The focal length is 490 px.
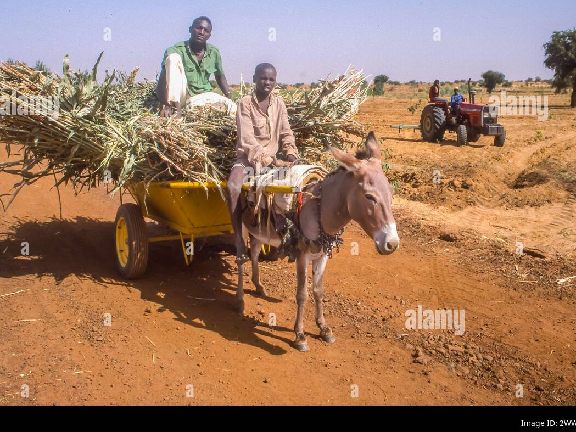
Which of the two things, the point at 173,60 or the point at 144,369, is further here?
the point at 173,60

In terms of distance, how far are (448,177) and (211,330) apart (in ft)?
26.7

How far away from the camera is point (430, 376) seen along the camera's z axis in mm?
4277

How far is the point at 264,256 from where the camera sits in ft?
23.1

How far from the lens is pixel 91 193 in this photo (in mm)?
10682

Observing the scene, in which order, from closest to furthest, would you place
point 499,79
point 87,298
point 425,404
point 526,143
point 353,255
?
1. point 425,404
2. point 87,298
3. point 353,255
4. point 526,143
5. point 499,79

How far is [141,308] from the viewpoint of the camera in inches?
210

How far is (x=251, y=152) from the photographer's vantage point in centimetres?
490

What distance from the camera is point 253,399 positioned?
3.90m

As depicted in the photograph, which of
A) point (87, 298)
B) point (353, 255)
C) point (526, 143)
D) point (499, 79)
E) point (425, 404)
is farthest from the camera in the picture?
point (499, 79)

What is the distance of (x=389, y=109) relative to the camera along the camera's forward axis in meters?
29.3

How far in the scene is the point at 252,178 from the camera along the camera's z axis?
4.81m

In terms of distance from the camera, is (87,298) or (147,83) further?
(147,83)

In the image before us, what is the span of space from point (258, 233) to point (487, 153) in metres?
11.6

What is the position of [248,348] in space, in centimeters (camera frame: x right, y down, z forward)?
(-38, 125, 467)

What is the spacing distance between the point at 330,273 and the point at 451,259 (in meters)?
1.75

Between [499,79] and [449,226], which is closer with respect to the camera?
[449,226]

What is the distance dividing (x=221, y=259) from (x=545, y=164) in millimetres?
8994

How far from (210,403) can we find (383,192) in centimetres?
209

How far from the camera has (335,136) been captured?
20.3 ft

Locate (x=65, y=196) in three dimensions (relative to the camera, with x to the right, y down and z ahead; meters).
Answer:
(-4.65, -0.40, 10.13)

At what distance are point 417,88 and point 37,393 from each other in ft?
185

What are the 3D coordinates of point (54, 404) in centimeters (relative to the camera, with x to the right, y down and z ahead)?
(-173, 140, 364)
